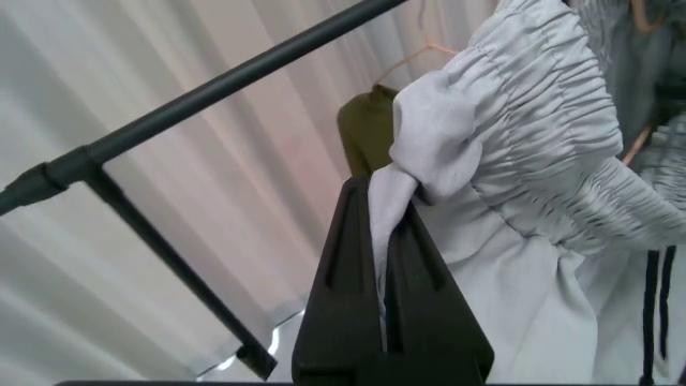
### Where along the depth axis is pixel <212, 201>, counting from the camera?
Estimated at 122.3 cm.

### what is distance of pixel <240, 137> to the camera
Pixel <240, 137> sits about 115.7 cm away.

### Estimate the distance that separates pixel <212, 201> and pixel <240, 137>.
approx 25.2 cm

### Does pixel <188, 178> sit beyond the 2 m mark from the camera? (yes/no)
no

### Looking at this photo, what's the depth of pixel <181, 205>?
119.0 cm or so.

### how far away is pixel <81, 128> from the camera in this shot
Maybe 96.6 cm.

